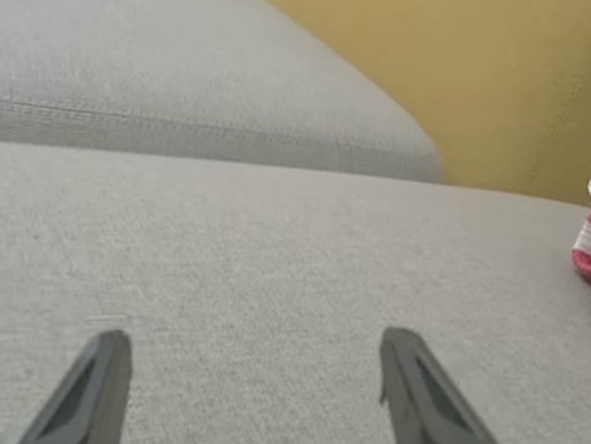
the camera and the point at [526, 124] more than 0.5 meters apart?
yes

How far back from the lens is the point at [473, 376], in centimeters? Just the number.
23.3

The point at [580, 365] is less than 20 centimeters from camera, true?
no

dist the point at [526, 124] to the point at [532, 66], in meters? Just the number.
0.059

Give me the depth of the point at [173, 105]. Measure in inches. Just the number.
20.6

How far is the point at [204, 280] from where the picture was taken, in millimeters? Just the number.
232

